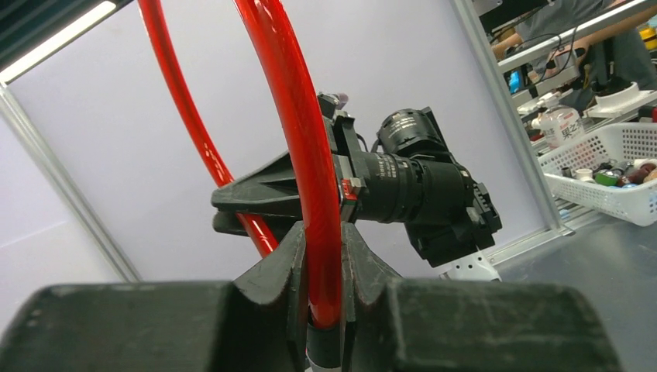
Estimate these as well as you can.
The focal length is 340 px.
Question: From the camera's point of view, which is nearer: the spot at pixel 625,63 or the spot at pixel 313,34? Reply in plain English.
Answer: Pretty sure it's the spot at pixel 313,34.

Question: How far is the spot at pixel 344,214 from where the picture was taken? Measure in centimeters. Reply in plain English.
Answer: It's about 23.2 centimeters away.

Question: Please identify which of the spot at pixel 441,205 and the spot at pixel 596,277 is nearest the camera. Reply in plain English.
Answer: The spot at pixel 441,205, it seems.

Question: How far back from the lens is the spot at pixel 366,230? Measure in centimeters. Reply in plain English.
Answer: 83.2 centimeters from the camera.

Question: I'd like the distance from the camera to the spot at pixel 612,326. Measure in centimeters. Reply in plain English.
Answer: Approximately 50.7 centimeters.

